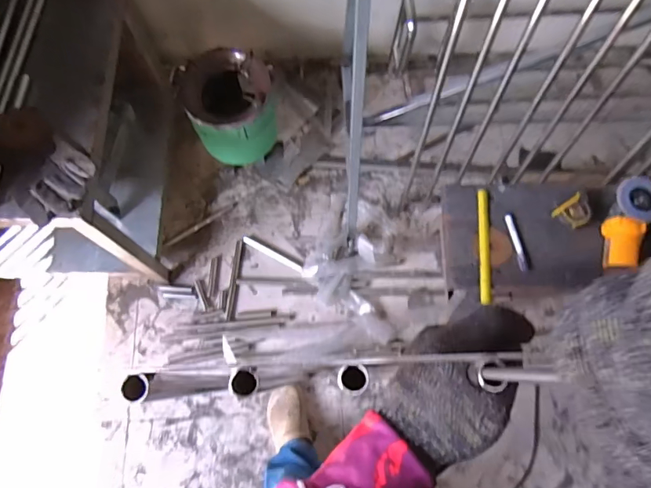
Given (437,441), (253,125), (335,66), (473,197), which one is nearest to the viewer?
(437,441)

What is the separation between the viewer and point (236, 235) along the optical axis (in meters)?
1.384

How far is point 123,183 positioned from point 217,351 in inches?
21.23

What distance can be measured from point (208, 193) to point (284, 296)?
0.421 metres

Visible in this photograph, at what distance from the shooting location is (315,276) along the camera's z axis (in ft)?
4.343

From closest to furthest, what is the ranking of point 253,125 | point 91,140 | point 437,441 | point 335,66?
point 437,441, point 91,140, point 253,125, point 335,66

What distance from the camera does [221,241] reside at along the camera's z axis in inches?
54.30

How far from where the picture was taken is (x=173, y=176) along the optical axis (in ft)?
4.618

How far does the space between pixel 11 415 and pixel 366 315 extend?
101.9 cm

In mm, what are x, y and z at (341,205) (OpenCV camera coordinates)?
(51, -123, 1423)

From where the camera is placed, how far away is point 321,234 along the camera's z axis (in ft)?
4.570

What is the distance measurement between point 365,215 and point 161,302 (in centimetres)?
66.3

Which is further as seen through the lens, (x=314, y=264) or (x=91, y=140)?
(x=314, y=264)

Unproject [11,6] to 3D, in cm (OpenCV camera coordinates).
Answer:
(-66.9, -50.5, 95.8)

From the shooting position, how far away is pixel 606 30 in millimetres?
852

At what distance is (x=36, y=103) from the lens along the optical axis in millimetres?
923

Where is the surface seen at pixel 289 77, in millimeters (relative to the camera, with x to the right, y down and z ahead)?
(-125, -570, 1540)

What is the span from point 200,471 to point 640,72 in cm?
187.7

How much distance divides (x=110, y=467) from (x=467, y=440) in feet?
3.892

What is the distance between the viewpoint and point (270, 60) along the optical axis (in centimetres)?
155.9

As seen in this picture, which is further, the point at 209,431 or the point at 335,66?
the point at 335,66

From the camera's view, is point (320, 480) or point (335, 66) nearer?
point (320, 480)

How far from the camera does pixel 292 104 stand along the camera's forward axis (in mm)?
1522
